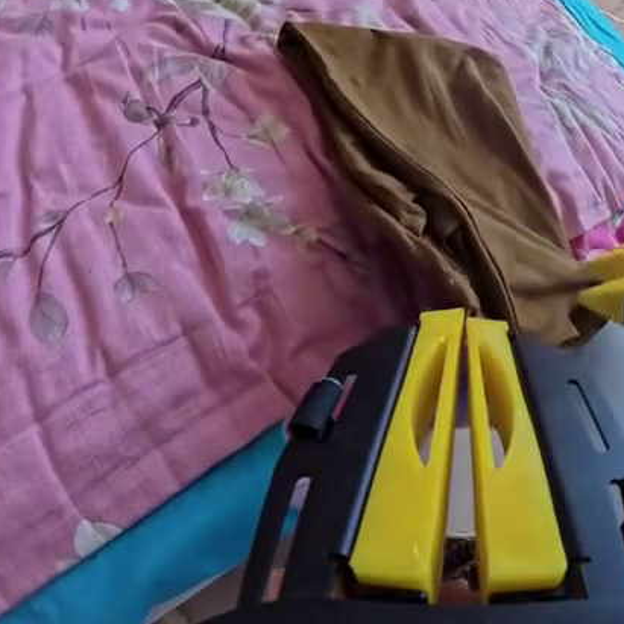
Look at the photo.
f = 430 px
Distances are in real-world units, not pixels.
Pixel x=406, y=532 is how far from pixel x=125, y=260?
8.2 inches.

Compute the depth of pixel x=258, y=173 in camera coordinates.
10.5 inches.

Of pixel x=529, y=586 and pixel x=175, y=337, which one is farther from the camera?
Pixel x=175, y=337.

